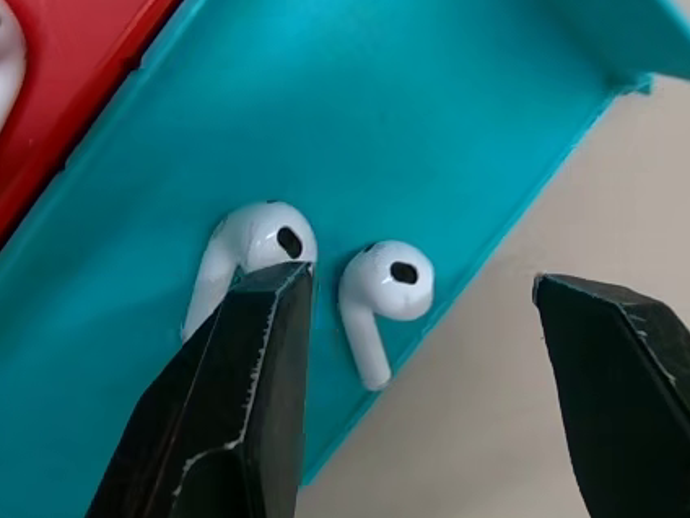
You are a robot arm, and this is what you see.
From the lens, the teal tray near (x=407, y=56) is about 0.119 m away.
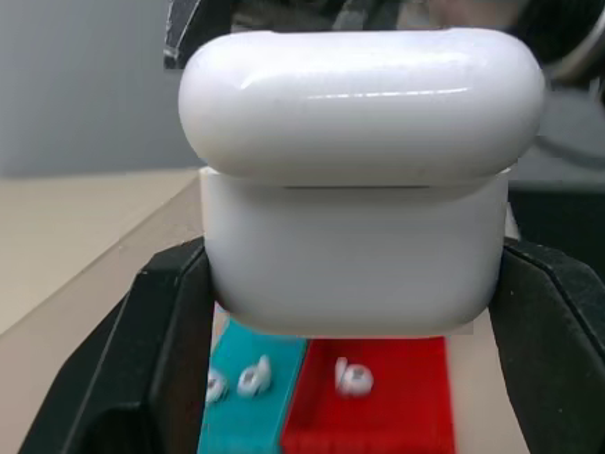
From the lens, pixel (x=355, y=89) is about 0.071 m away.
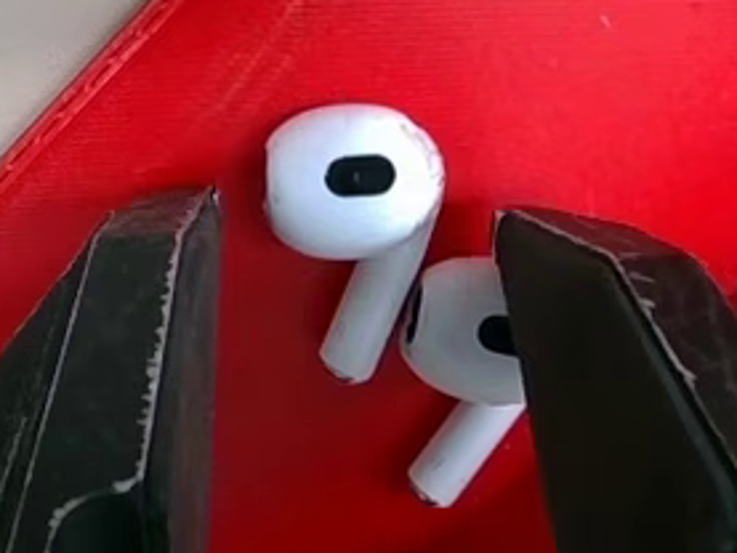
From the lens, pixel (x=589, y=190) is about 0.111 m away.
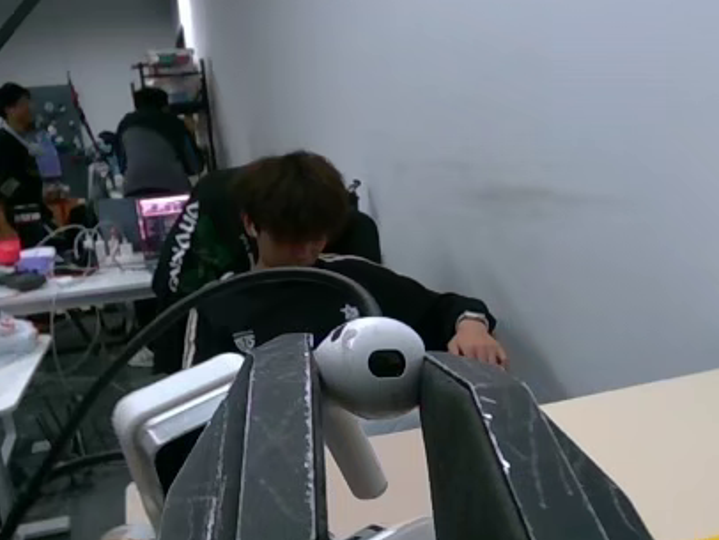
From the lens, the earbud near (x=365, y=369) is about 0.099 m away.
